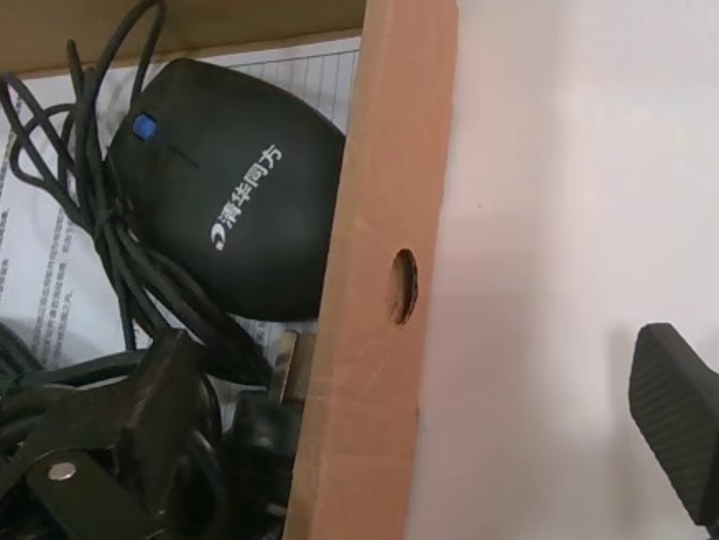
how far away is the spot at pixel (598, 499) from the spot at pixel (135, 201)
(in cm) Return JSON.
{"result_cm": 13.4}

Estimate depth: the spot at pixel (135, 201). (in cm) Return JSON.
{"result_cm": 18.2}

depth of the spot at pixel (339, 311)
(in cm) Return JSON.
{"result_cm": 13.1}

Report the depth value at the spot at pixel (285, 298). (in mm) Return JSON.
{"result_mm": 172}

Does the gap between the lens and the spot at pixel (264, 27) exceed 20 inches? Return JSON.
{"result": false}

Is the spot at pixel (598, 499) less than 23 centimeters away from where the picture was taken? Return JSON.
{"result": true}

